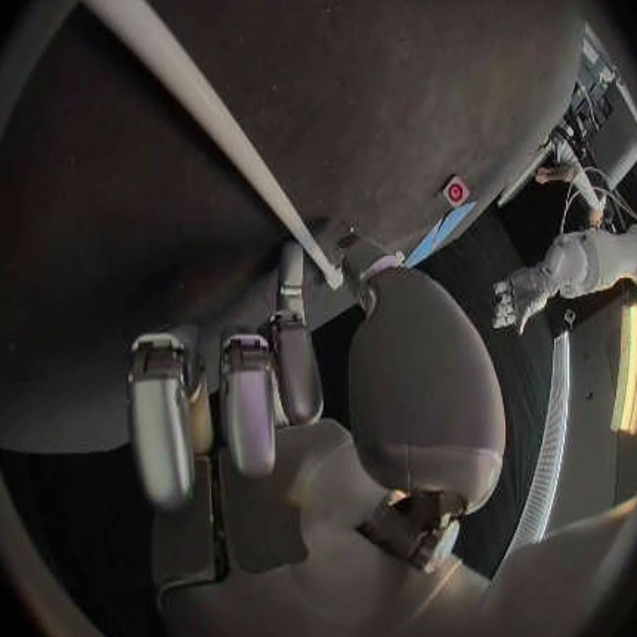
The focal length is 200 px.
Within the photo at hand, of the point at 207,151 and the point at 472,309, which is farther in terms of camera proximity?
the point at 472,309

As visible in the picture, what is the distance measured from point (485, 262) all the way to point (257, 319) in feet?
6.199

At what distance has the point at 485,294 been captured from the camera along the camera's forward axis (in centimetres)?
116.7

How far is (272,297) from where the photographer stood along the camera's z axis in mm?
173

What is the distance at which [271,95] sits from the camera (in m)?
0.048

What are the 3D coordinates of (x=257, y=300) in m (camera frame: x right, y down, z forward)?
(-0.051, -0.012, 0.161)

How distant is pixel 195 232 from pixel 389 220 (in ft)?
0.570

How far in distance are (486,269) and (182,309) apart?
1.921m

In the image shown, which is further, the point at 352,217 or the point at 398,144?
the point at 352,217

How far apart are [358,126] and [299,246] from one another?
6.7 centimetres

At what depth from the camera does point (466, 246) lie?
1305 mm

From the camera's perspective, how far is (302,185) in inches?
3.57

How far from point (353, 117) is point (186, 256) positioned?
9.4 centimetres

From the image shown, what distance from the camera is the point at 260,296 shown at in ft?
0.522

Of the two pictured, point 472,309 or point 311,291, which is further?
point 472,309

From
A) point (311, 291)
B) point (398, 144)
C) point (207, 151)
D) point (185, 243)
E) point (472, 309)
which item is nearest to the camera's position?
point (207, 151)

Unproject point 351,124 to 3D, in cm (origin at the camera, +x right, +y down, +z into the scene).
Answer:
(1.5, -7.1, 7.3)

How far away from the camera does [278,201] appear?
0.086 meters

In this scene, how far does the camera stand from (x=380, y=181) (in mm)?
122

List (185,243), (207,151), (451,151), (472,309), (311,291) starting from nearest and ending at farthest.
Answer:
(207,151) < (185,243) < (451,151) < (311,291) < (472,309)

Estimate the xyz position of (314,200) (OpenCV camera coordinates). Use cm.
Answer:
(-0.3, -5.3, 10.4)

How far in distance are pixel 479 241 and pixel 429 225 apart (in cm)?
173.9

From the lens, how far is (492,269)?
4.293 feet
